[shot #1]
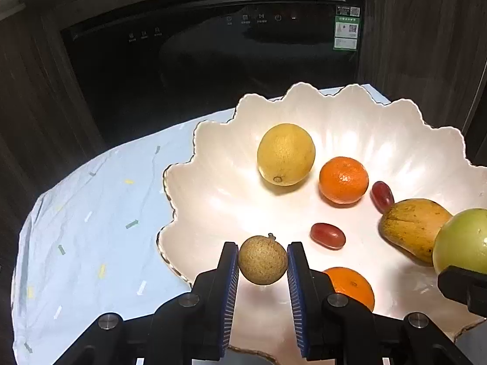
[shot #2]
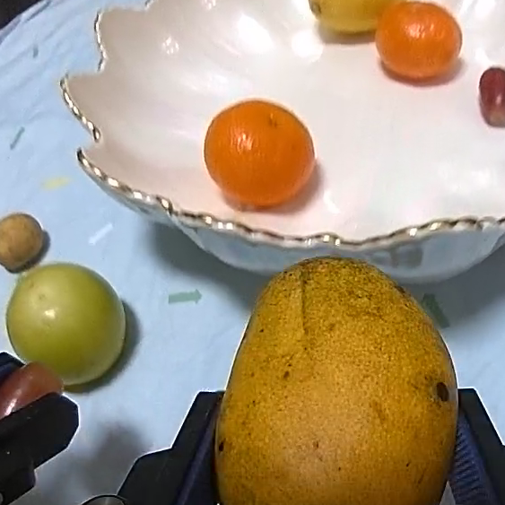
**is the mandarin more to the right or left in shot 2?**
right

